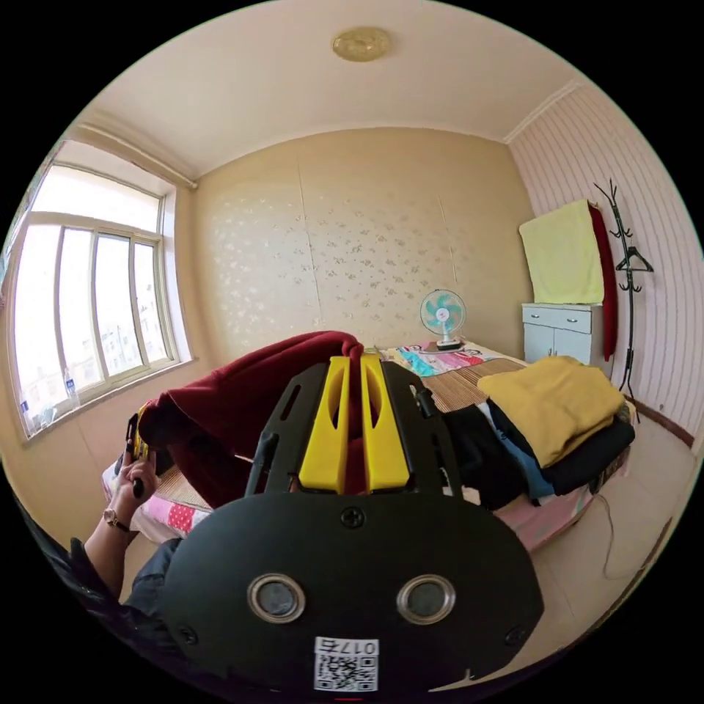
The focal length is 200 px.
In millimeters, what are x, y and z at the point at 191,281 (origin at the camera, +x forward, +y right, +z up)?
(1964, -2005, 945)

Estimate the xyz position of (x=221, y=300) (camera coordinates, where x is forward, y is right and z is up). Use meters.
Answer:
(2.114, -1.588, 0.699)

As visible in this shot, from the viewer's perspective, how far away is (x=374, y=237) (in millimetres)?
1881

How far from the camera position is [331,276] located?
2.009 m

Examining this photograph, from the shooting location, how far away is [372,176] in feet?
5.487

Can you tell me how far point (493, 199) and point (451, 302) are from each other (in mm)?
1565

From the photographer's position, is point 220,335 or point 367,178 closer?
point 367,178

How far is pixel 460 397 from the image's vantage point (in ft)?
3.051

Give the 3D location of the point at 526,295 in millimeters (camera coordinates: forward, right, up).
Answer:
(1844, 2063, 751)

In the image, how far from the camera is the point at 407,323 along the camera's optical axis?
6.812ft

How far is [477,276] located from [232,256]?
277.9 centimetres

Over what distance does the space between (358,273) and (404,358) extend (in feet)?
3.215

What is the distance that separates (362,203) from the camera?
177.9 centimetres

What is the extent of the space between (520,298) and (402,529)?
9.113 ft

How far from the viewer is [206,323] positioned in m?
2.189

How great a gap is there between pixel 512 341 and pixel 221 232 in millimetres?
3749

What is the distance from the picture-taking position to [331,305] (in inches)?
81.96

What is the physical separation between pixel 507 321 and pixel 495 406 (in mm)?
2035

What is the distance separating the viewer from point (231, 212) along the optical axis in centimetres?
182.9
